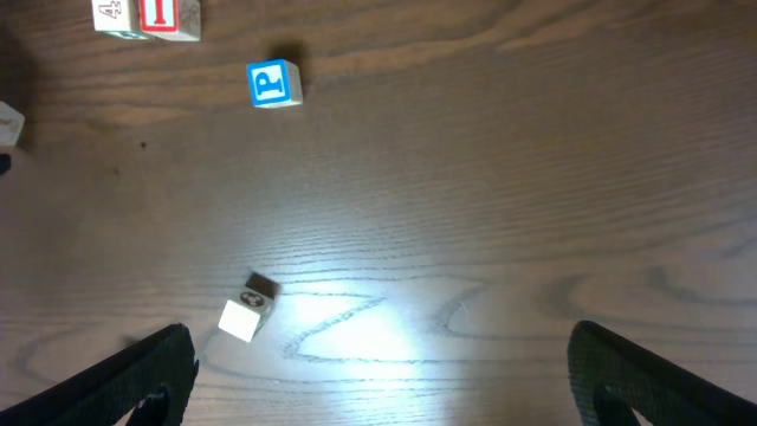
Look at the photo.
### How much further along its pointing direction must the tool tip go to reach the level of the pale cube at (x=109, y=18)?
1: 243 mm
2: 349 mm
3: 169 mm
1

### What's the lateral misalignment of the pale cube at (x=109, y=18) relative to the jaws?
1: right: 199 mm
2: left: 199 mm
2

### Teleop question: on the wrist feed, do I drive up or down to aim at the pale cube at (x=109, y=18)?
1: up
2: down
1

